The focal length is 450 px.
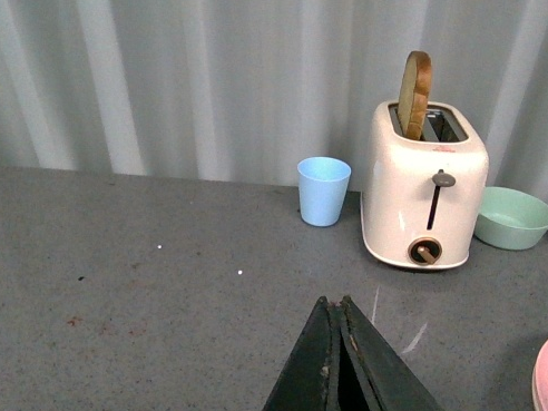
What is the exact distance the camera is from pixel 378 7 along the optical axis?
62.6 cm

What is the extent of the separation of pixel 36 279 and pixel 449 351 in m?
0.491

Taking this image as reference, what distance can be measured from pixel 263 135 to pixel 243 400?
46.6 centimetres

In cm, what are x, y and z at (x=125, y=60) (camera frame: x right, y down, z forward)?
(-22.9, -22.3, 69.8)

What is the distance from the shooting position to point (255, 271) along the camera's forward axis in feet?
1.866

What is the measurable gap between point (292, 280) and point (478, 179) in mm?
247

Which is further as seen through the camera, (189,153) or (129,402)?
(189,153)

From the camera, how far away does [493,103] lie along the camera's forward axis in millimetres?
656

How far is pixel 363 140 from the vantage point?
728 millimetres

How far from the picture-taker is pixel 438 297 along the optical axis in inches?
20.70

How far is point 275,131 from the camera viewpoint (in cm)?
74.8

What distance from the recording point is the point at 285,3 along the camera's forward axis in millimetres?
638

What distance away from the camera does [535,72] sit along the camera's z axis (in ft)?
2.121

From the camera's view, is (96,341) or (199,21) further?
(199,21)

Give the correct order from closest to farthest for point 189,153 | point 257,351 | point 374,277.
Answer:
1. point 257,351
2. point 374,277
3. point 189,153

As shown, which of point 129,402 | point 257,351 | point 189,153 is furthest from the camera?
point 189,153

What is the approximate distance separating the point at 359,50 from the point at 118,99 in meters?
0.390

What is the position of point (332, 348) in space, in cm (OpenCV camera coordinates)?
(1.1, 2.6, 7.9)

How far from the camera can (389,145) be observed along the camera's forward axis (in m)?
0.516

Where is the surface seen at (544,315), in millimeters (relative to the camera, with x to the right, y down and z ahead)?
(314, 128, 500)

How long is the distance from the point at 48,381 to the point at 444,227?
0.448 metres

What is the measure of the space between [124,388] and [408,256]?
0.349 meters
